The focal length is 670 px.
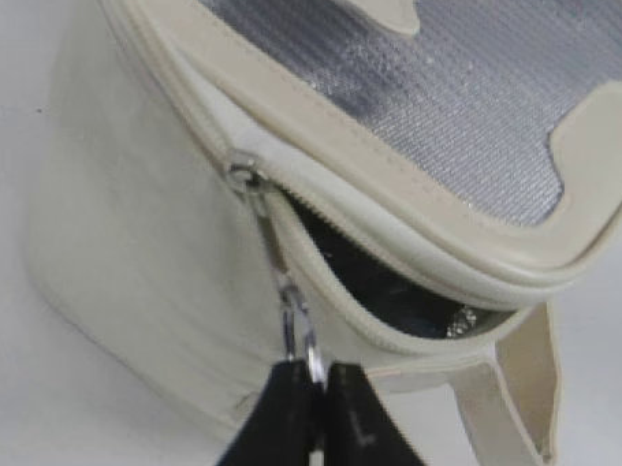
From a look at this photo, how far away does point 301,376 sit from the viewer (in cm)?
11.3

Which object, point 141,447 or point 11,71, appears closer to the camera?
point 141,447

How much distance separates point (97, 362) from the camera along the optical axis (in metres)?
0.252

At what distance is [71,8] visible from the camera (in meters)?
0.344

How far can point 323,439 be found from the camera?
107 mm

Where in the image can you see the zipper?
(246,174)

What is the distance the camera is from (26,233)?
0.883ft

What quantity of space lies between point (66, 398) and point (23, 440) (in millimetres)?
19

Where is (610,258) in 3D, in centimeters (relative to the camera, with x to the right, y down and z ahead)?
(16.5, 1.4, 37.6)

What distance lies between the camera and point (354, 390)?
10.7cm

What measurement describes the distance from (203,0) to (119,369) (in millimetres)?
151

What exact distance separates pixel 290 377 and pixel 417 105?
80 mm

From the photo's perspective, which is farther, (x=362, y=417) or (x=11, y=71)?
(x=11, y=71)

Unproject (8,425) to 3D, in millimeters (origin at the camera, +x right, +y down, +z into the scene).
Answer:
(-104, 66, 231)

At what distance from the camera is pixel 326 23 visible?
0.167m

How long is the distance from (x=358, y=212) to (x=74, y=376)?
0.154 meters

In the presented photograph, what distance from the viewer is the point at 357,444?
0.090 m

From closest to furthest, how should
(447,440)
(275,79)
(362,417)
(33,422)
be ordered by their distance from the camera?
1. (362,417)
2. (275,79)
3. (33,422)
4. (447,440)
